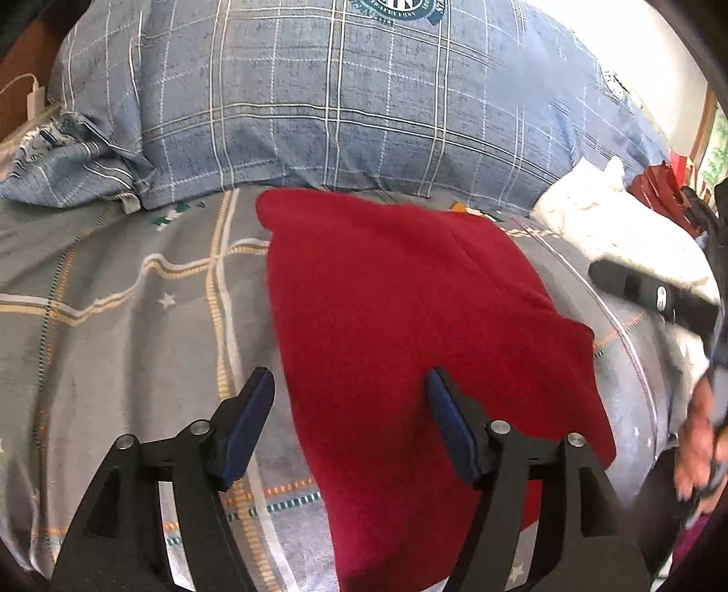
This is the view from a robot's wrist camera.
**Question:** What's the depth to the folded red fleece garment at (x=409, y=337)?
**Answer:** Approx. 12.5 cm

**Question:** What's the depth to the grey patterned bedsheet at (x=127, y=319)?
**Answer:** Approx. 15.6 cm

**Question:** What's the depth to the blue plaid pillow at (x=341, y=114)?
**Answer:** Approx. 29.5 cm

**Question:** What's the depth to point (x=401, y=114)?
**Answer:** Approx. 30.8 cm

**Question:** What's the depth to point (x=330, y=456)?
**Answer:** Approx. 9.7 cm

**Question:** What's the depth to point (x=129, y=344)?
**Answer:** Approx. 14.7 cm

